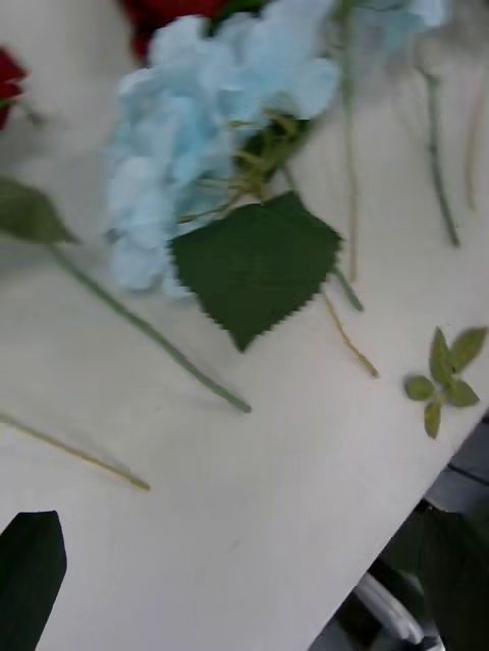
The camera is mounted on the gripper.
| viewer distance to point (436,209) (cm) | 41.9 |
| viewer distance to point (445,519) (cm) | 9.4 |
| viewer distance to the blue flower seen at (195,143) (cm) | 20.1 |
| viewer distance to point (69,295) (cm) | 24.1 |
